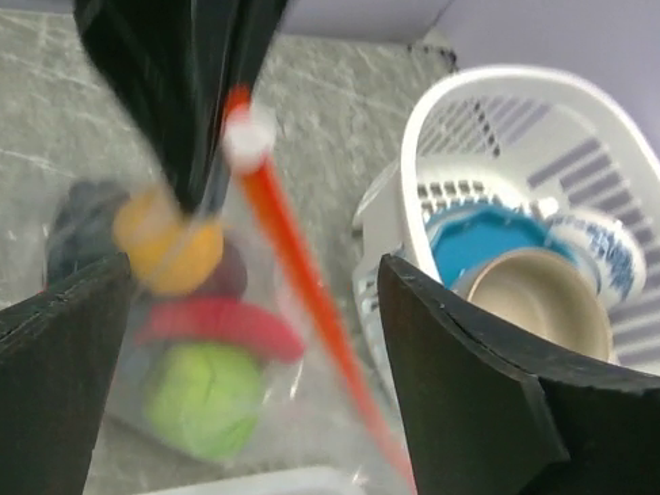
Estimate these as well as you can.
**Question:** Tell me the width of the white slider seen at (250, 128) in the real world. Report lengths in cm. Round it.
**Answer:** 2 centimetres

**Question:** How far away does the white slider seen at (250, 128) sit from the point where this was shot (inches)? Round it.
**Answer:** 7 inches

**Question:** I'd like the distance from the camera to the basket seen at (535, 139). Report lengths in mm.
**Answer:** 615 millimetres

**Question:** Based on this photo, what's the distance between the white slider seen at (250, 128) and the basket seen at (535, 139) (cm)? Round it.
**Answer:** 54 centimetres

